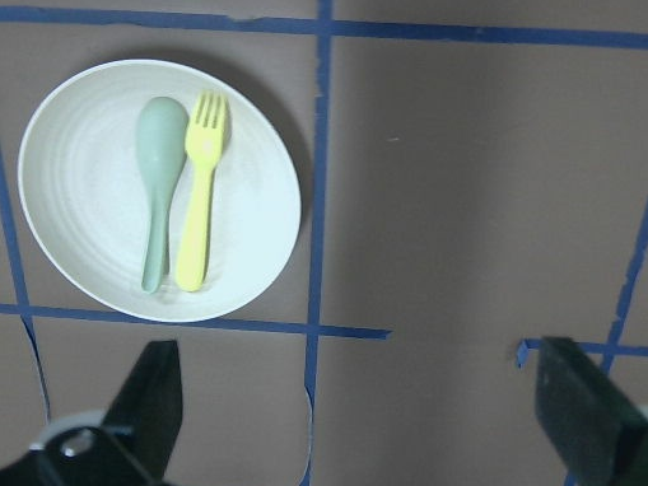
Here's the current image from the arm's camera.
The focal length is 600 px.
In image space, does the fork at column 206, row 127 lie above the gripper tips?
Yes.

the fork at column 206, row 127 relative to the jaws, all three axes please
90 millimeters left, 42 millimeters up and 256 millimeters forward, gripper frame.

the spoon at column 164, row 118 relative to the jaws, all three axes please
120 millimeters left, 47 millimeters up and 262 millimeters forward, gripper frame.

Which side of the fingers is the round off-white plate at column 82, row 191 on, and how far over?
About 190 millimeters left.

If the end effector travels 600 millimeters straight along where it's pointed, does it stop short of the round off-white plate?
No

